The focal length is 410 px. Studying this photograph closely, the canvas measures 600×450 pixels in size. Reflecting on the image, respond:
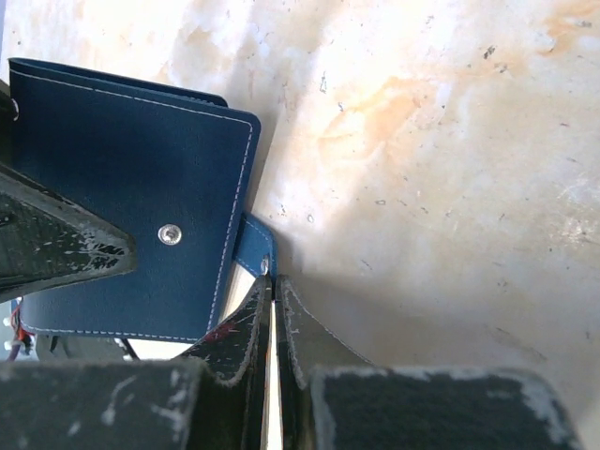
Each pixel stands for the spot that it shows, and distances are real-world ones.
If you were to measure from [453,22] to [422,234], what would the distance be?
0.058m

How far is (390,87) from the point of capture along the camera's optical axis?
12.3cm

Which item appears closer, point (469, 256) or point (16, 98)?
point (469, 256)

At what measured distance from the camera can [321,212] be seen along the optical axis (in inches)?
5.55

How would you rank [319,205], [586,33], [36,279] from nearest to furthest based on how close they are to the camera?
1. [586,33]
2. [36,279]
3. [319,205]

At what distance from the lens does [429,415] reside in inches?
1.24

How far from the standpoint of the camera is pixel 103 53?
0.880 ft

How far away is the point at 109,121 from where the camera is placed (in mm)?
141

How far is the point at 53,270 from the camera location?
117mm

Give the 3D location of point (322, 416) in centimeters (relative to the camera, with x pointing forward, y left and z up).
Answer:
(3.1, -0.2, -1.5)

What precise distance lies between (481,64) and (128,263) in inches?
4.58

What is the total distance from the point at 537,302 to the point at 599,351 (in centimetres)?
1.5

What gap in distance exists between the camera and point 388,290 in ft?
0.405

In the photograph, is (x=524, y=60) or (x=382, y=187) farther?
(x=382, y=187)

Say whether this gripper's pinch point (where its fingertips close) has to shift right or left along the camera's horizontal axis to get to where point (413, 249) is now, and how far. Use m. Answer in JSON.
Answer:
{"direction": "right", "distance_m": 0.042}

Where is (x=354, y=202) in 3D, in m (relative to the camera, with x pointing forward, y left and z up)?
(0.132, -0.018, 0.007)

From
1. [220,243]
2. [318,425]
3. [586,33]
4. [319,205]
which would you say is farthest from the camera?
[220,243]

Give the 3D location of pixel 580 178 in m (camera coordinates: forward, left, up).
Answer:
(0.091, -0.062, 0.010)

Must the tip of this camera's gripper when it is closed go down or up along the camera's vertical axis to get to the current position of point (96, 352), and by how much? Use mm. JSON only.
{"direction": "down", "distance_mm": 65}

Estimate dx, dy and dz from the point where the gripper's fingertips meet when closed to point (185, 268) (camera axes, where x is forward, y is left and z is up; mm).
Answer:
(16, 38, 4)

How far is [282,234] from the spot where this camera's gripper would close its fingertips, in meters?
0.019

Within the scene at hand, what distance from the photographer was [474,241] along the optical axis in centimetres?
10.7

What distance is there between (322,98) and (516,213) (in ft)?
0.241

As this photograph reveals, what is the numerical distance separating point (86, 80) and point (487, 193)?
0.131 metres

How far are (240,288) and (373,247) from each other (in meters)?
0.068

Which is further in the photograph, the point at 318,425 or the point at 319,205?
the point at 319,205

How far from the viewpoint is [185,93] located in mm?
155
